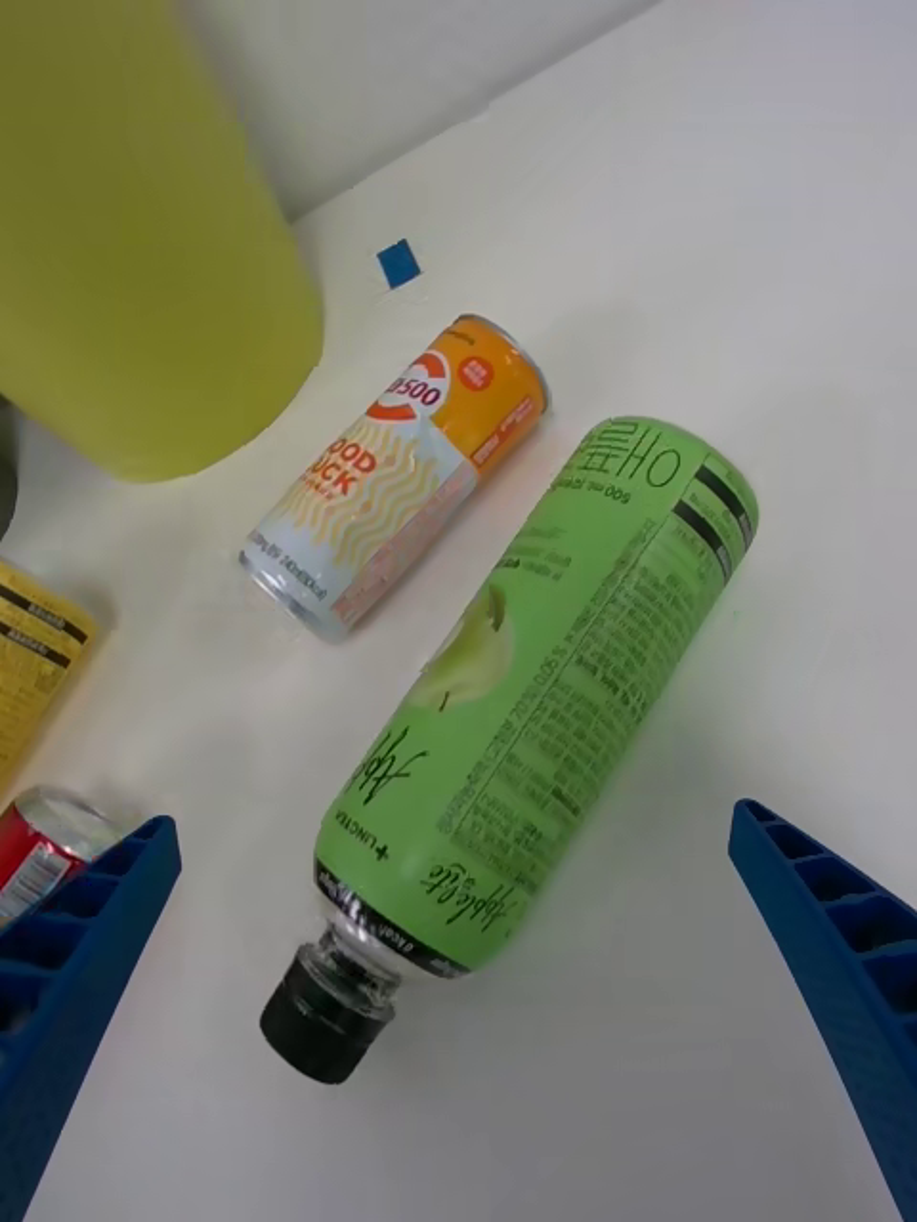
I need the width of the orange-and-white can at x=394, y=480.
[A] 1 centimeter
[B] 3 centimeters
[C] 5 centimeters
C
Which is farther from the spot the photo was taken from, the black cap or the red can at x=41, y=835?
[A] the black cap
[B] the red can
B
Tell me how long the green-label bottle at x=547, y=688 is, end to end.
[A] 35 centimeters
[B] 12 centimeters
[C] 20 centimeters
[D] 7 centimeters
C
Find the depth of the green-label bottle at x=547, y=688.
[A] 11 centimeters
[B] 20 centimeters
B
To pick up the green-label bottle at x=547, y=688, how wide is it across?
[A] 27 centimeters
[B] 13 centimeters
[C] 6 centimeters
C
